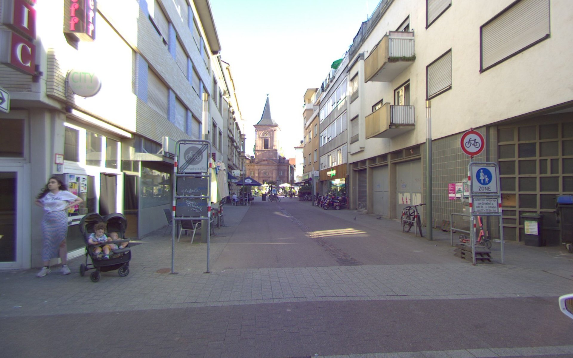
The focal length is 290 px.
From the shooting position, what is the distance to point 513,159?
9.24 metres

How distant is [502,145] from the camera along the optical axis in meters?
9.47

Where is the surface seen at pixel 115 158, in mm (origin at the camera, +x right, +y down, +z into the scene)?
(-5415, -673, 9167)

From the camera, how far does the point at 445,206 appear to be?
38.4 feet

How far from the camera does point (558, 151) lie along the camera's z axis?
866 cm

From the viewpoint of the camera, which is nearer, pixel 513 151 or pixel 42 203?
pixel 42 203

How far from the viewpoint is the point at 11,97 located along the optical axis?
5.18m

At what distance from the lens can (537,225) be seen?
8780 mm

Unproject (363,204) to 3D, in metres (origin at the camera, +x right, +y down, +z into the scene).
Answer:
(5.74, 1.72, 22.58)

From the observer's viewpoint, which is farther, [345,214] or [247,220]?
[345,214]

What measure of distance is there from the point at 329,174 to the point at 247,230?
786 inches

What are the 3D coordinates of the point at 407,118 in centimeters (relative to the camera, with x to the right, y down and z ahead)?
(568, -285, 1403)

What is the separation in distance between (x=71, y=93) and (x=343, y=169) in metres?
21.4

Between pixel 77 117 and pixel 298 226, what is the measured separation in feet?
28.4

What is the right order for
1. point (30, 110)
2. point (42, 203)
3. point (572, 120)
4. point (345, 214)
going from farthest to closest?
1. point (345, 214)
2. point (572, 120)
3. point (30, 110)
4. point (42, 203)

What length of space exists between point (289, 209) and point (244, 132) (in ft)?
136

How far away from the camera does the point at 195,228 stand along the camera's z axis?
11.1 meters

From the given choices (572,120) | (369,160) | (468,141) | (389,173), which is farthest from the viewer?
(369,160)

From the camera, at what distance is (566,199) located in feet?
25.2

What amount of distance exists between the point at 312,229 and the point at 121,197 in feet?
22.3

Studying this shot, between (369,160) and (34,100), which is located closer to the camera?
(34,100)

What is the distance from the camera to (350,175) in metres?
24.2

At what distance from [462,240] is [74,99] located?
1069cm
